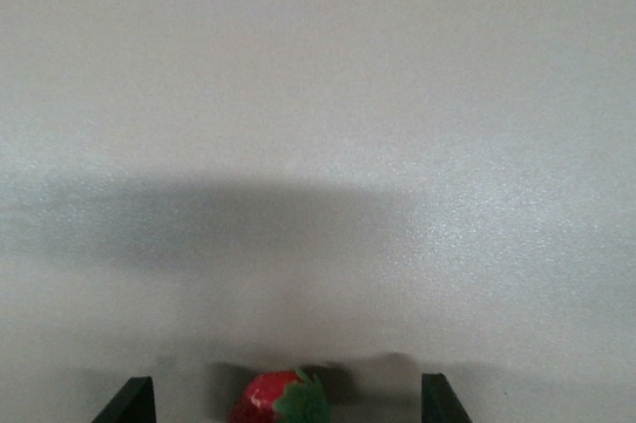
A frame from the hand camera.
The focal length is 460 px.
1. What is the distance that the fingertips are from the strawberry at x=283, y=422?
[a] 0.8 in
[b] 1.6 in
[a] 0.8 in
